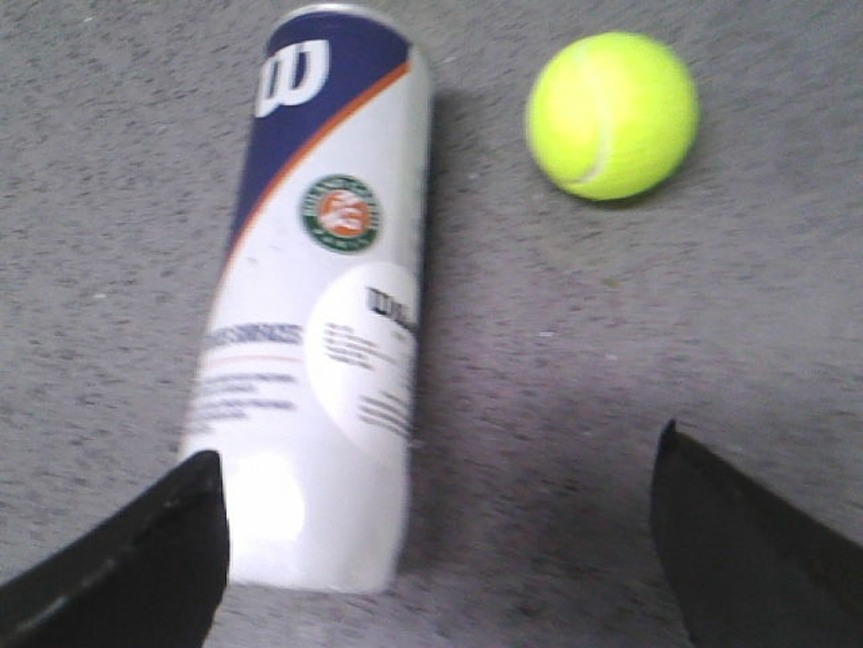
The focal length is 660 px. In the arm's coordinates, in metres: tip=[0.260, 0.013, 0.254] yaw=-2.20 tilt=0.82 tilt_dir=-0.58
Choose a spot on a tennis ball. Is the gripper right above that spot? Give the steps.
Tennis ball: at (612, 104)
Spot straight below the gripper: (465, 569)
Gap right in the image: about 0.063 m
Gap up in the image: about 0.157 m
Image right, in the arm's axes = (cos(yaw), sin(yaw)) = (cos(-2.20), sin(-2.20)) = (-0.589, -0.808)
Image up, in the arm's axes = (-sin(yaw), cos(yaw)) = (0.808, -0.589)
Move = gap right * image right + gap up * image up = 0.063 * (-0.589, -0.808) + 0.157 * (0.808, -0.589) = (0.090, -0.143) m
Goal = tip + move = (0.260, 0.013) + (0.090, -0.143) = (0.350, -0.130) m
Length of the move = sqrt(0.090^2 + (-0.143)^2) = 0.169 m
Lined up (within 0.02 m)? 0.169 >= 0.02, so no
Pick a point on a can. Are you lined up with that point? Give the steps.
Can: at (304, 394)
Spot straight below the gripper: (465, 569)
Gap right in the image: about -0.045 m
Gap up in the image: about 0.043 m
Image right, in the arm's axes = (cos(yaw), sin(yaw)) = (cos(-2.20), sin(-2.20)) = (-0.589, -0.808)
Image up, in the arm's axes = (-sin(yaw), cos(yaw)) = (0.808, -0.589)
Move = gap right * image right + gap up * image up = -0.045 * (-0.589, -0.808) + 0.043 * (0.808, -0.589) = (0.061, 0.011) m
Goal = tip + move = (0.260, 0.013) + (0.061, 0.011) = (0.321, 0.024) m
Length of the move = sqrt(0.061^2 + 0.011^2) = 0.062 m
Lined up (within 0.02 m)? 0.062 >= 0.02, so no
